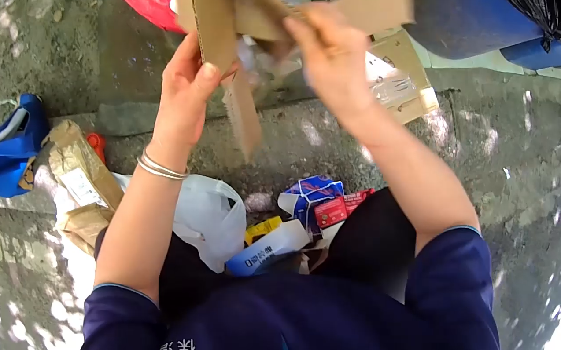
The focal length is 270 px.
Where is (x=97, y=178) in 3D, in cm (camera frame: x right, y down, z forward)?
(-39.8, 1.1, 50.0)

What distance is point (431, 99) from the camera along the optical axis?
1.749 ft

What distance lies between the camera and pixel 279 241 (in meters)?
0.532

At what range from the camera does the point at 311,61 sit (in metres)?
0.249

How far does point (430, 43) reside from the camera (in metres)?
0.603

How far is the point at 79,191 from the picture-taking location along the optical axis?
49.5 centimetres

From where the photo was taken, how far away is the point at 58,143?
0.467m

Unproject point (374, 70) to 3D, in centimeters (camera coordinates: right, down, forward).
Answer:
(20.9, -22.1, 53.5)

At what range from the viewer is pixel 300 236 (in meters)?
0.542

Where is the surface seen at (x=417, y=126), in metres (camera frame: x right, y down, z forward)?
(0.380, -0.127, 0.673)

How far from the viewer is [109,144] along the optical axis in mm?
571

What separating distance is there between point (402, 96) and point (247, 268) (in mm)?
480

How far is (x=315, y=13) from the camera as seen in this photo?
22.7 centimetres
